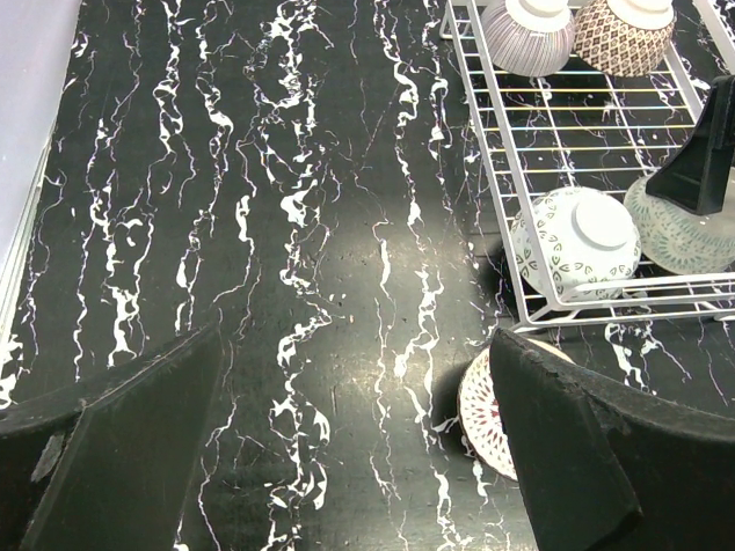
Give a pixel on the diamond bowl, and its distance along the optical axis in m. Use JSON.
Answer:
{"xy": [623, 36], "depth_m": 0.489}

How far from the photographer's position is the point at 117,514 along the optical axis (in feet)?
0.263

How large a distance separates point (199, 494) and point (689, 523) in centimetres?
38.0

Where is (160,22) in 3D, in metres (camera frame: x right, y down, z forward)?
(-0.254, -0.311, 0.547)

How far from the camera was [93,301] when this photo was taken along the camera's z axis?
1.364 ft

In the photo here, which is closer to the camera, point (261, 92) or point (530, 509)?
point (530, 509)

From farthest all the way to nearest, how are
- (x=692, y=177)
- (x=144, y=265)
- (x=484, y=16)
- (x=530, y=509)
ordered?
(x=484, y=16)
(x=144, y=265)
(x=692, y=177)
(x=530, y=509)

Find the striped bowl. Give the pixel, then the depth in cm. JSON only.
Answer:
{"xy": [524, 36], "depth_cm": 47.6}

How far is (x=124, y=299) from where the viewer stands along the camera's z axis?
1.376 feet

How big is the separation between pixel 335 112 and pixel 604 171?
31.6 cm

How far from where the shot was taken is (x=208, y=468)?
374 millimetres

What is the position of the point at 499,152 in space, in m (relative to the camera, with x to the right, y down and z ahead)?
(0.150, -0.141, 0.519)

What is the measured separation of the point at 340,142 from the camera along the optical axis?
506mm

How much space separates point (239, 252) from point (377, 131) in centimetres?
20.9

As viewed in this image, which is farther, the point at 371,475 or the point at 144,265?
the point at 144,265

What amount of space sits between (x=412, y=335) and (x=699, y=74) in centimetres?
53.2

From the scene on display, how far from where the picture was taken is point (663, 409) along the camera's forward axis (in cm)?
8.4

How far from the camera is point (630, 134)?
0.546 m

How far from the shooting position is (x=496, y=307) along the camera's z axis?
451mm
